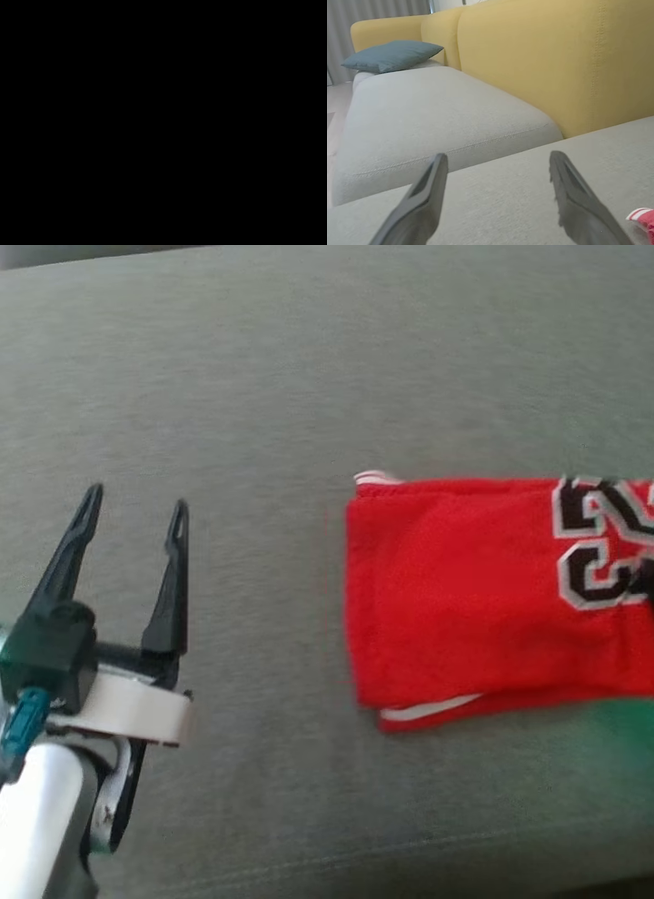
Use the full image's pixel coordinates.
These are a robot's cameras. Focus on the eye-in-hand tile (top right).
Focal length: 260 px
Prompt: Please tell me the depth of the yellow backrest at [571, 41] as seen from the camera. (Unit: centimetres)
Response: About 64.4 cm.

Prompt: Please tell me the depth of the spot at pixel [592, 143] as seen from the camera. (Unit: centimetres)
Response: About 45.4 cm.

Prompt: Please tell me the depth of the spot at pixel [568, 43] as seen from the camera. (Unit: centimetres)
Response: About 65.2 cm.

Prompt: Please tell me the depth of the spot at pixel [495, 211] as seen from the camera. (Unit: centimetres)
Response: About 30.1 cm.

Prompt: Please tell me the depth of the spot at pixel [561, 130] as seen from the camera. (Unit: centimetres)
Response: About 72.1 cm.

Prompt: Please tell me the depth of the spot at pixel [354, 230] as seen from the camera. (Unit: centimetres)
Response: About 30.2 cm.

